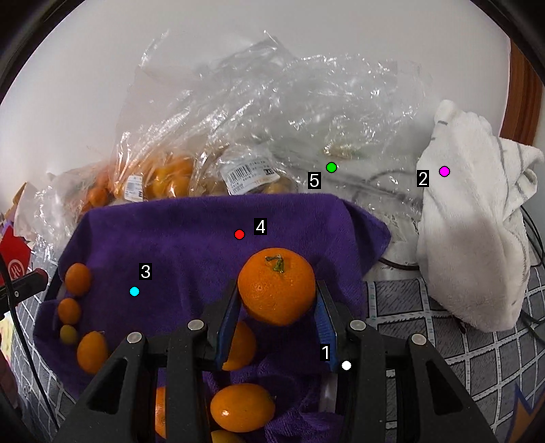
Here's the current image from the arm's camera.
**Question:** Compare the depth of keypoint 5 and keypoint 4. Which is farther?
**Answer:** keypoint 5

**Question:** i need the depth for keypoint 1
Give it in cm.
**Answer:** 6.3

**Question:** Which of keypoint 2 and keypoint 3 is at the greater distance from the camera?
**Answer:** keypoint 3

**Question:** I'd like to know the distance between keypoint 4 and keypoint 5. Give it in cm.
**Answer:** 11.6

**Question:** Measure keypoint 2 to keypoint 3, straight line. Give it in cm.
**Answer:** 29.4

